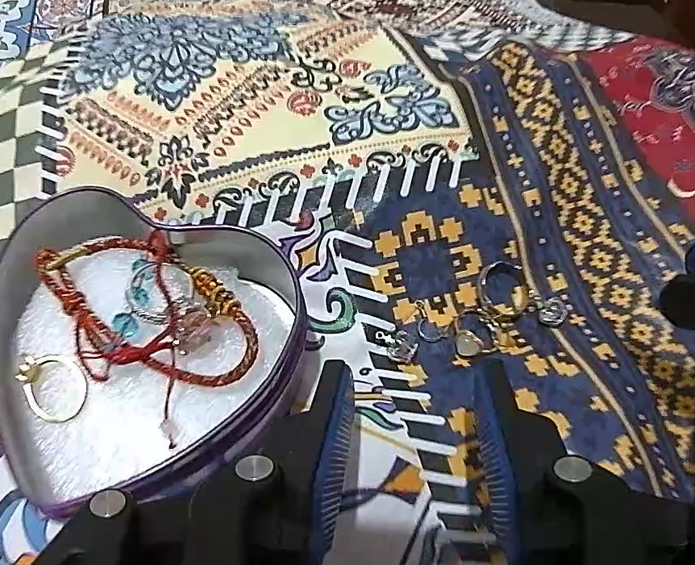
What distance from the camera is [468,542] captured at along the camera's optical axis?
123 mm

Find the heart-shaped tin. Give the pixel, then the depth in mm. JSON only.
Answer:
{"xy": [12, 248], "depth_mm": 131}

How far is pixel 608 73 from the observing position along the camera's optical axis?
8.73 inches

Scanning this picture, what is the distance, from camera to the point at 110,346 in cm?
13.2

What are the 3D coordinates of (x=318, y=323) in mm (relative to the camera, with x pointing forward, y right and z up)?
(165, -10, -14)

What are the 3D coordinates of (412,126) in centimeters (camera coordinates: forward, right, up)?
(18.2, 2.4, 6.0)

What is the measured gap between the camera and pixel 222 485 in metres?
0.08

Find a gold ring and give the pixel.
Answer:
[56, 389]

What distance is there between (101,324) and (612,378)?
0.17 metres

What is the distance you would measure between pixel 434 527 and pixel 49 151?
0.20m

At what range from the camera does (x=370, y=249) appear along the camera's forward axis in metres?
0.17

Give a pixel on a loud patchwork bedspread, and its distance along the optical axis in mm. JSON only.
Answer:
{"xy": [270, 119], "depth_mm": 182}

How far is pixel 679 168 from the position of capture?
7.68 inches

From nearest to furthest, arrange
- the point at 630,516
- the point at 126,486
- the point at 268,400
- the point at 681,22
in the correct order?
the point at 630,516 → the point at 126,486 → the point at 268,400 → the point at 681,22

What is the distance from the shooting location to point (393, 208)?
17.5 cm

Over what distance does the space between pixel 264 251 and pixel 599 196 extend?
0.15m

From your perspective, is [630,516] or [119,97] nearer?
[630,516]

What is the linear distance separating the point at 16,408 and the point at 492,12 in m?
0.49

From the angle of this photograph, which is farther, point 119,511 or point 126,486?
point 126,486

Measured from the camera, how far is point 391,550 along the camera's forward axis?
0.401ft
